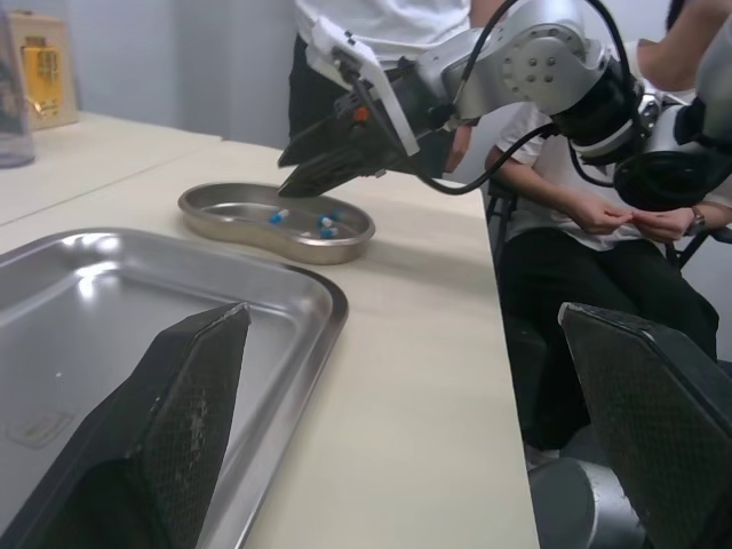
Estimate depth: the spot at (652, 399). Give it in millimeters.
The camera sees the spot at (652, 399) at a depth of 71 mm.
Distance from the person located at (595, 206) to the spot at (645, 520)? Give it in millimeters.
The Euclidean distance from the spot at (645, 520) to the person located at (595, 206) measures 985 mm.
How far away does the person located at (595, 206) sit from the point where this was shot? Give it in millimeters.
In this image, the depth of the person located at (595, 206) is roughly 940 mm.
